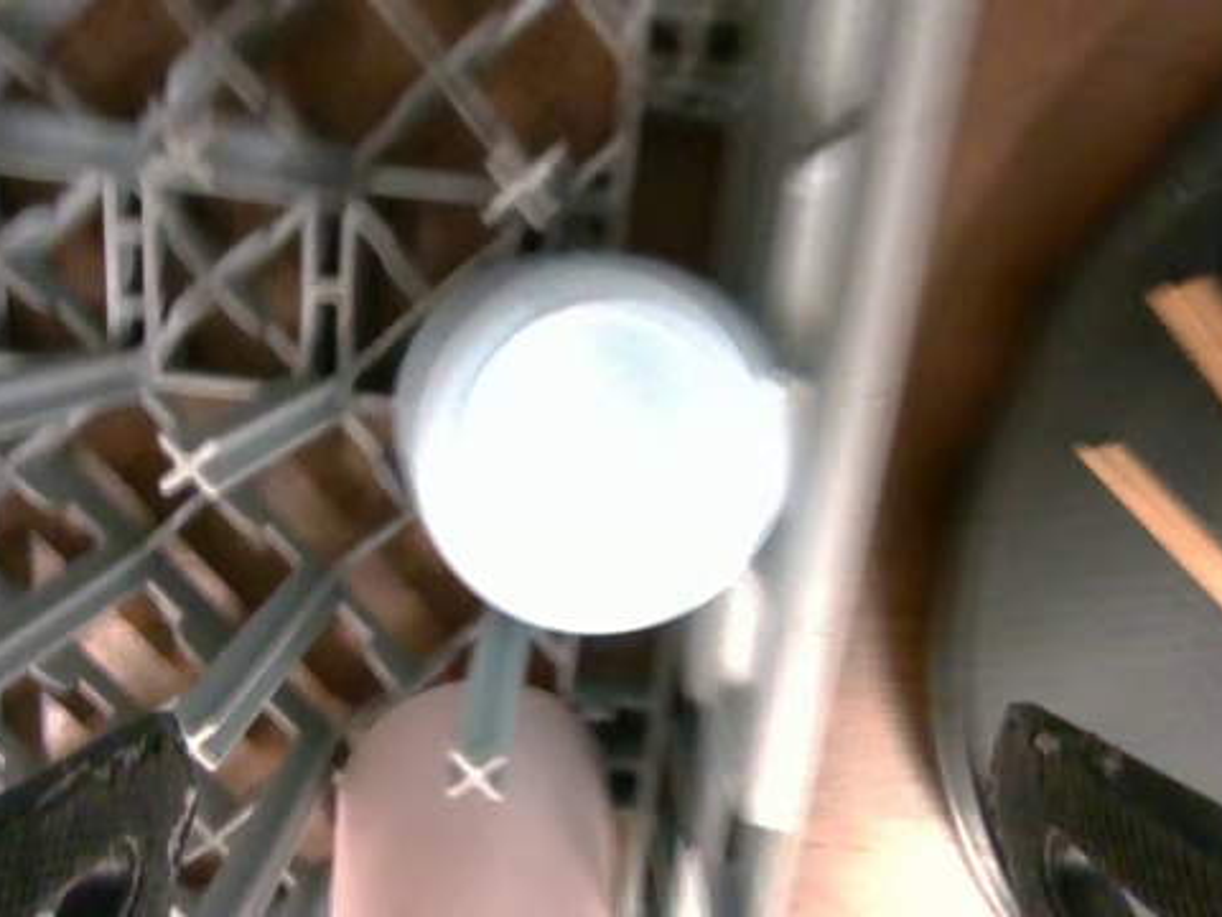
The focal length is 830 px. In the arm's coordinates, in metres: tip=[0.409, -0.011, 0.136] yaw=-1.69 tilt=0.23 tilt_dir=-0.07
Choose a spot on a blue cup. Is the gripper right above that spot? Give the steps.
Blue cup: at (591, 441)
Where the gripper would land: (594, 621)
Error right in the image ≈ 0.000 m
Error up in the image ≈ 0.029 m
Image right, in the arm's axes = (cos(yaw), sin(yaw)) = (cos(-1.69), sin(-1.69)) = (-0.119, -0.993)
Image up, in the arm's axes = (-sin(yaw), cos(yaw)) = (0.993, -0.119)
Move = error right * image right + error up * image up = 0.000 * (-0.119, -0.993) + 0.029 * (0.993, -0.119) = (0.029, -0.003) m
New position = tip + move = (0.409, -0.011) + (0.029, -0.003) = (0.438, -0.014) m
Distance to move = sqrt(0.029^2 + (-0.003)^2) = 0.029 m
Lined up (within 0.02 m)? 0.029 >= 0.02, so no
